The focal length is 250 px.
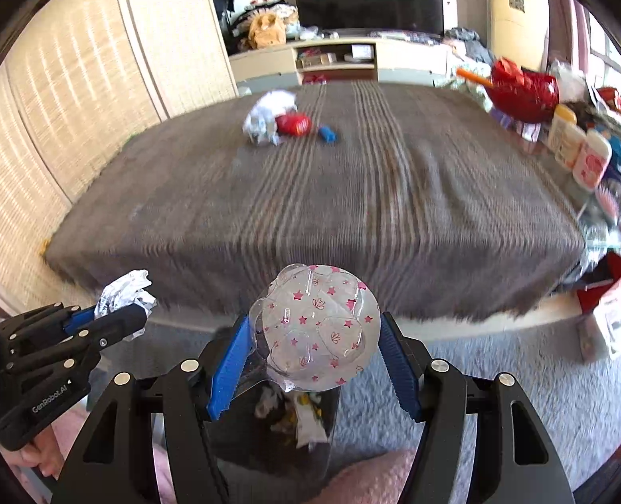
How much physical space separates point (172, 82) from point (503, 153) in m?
1.03

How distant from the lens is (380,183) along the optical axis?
23.9 cm

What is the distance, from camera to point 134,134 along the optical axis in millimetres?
629

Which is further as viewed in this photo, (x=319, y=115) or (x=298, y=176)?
(x=319, y=115)

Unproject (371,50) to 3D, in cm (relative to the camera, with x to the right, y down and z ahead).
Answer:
(37.2, -124.8, 109.5)

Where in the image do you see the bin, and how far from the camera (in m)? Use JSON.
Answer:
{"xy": [289, 418], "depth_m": 0.401}

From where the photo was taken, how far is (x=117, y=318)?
112mm

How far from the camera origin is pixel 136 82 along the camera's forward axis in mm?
530

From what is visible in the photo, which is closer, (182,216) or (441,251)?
(441,251)

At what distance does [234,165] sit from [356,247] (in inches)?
8.19

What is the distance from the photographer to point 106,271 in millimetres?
291

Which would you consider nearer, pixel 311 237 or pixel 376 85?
pixel 311 237

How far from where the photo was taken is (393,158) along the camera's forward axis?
26.2 cm

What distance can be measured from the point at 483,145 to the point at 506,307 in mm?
240

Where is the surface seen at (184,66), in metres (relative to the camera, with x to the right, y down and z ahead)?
(-0.505, -0.752, 0.679)

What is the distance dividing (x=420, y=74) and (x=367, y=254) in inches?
63.04

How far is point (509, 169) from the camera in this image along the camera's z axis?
0.23 metres

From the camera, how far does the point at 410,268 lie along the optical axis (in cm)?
21.2

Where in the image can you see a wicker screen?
(74,115)
